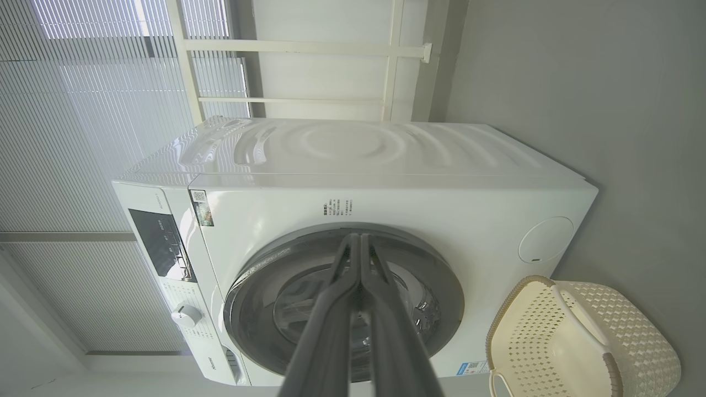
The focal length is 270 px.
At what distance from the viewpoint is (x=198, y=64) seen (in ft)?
3.96

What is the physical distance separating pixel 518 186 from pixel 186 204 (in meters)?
0.55

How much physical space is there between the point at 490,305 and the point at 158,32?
168.4cm

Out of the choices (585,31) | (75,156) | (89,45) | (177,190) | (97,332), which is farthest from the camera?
(97,332)

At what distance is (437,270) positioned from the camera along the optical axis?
482 mm

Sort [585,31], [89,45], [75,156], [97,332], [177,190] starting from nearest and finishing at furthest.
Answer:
[177,190] < [585,31] < [89,45] < [75,156] < [97,332]

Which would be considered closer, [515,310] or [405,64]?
[515,310]

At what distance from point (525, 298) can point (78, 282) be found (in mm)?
2703

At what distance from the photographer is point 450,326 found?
1.897ft

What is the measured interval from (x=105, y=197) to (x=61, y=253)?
1.988 ft

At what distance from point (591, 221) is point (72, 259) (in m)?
2.71

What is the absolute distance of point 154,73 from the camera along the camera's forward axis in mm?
1270

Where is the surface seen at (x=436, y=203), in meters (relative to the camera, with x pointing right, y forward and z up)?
(0.142, 0.455, 0.028)

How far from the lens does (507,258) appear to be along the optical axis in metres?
0.53

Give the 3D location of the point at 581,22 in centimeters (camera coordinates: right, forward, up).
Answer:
(45.7, 51.2, 39.4)

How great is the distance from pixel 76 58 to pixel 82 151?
487 millimetres

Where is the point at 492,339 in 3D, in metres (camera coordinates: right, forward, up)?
(0.316, 0.601, -0.270)

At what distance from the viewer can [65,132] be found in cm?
135.8

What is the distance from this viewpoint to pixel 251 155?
1.738ft

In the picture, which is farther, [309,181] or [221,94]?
[221,94]

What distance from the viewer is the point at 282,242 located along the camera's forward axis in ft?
1.48

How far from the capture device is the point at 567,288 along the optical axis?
0.42 metres

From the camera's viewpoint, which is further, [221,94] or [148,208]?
[221,94]
